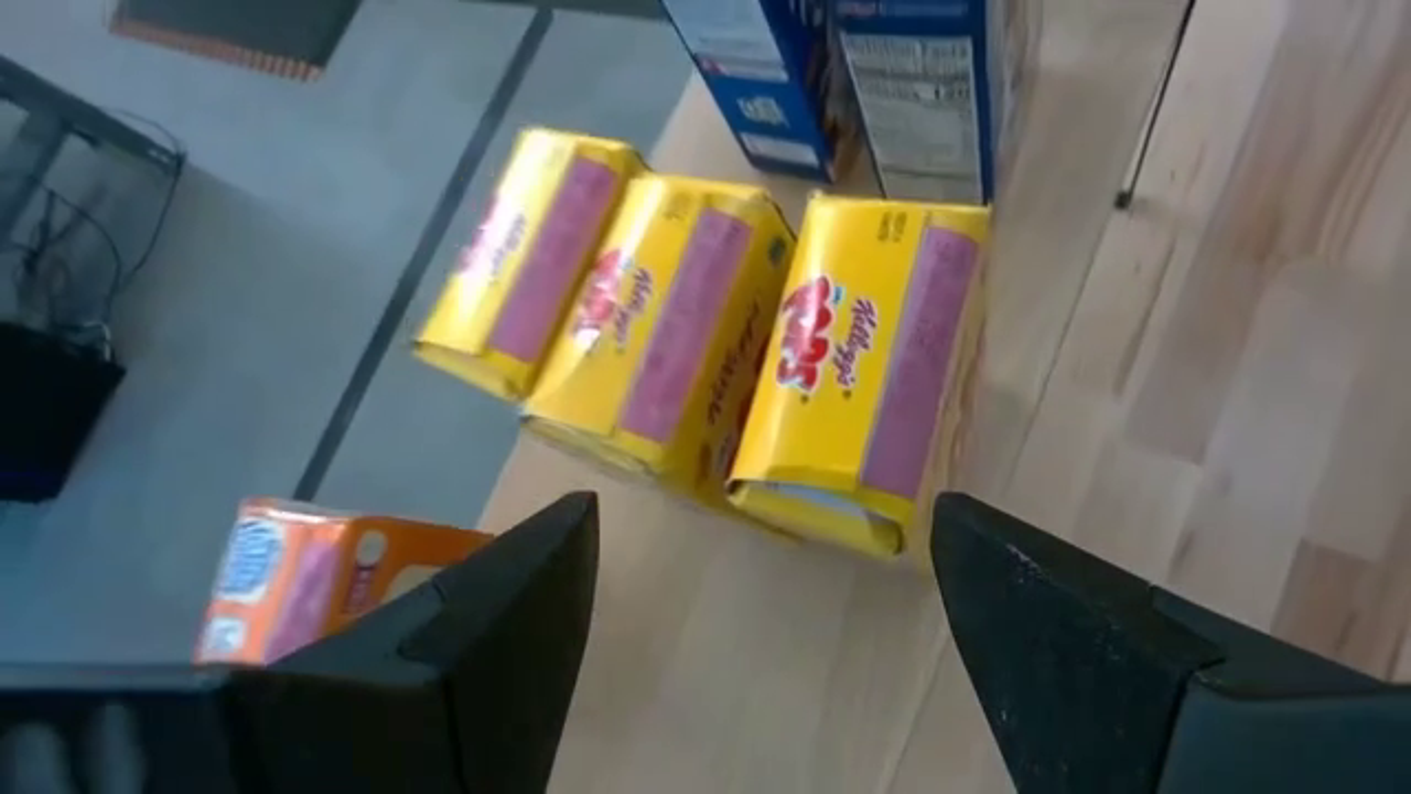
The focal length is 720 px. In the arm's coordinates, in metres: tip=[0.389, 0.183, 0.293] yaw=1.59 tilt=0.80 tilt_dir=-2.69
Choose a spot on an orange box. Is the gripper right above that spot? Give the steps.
Orange box: pixel (309, 578)
Where the gripper would land: (921, 606)
Error right in the image ≈ -0.138 m
Error up in the image ≈ 0.003 m
Image right, in the arm's axes = (cos(yaw), sin(yaw)) = (cos(1.59), sin(1.59)) = (-0.019, 1.000)
Image up, in the arm's axes = (-sin(yaw), cos(yaw)) = (-1.000, -0.019)
Move = error right × image right + error up × image up = -0.138 × (-0.019, 1.000) + 0.003 × (-1.000, -0.019) = (0.000, -0.138) m
New position = tip + move = (0.389, 0.183) + (0.000, -0.138) = (0.389, 0.045) m
Distance to move = √(0.000² + (-0.138)²) = 0.138 m
Lined up (within 0.02 m)? 0.138 ≥ 0.02, so no
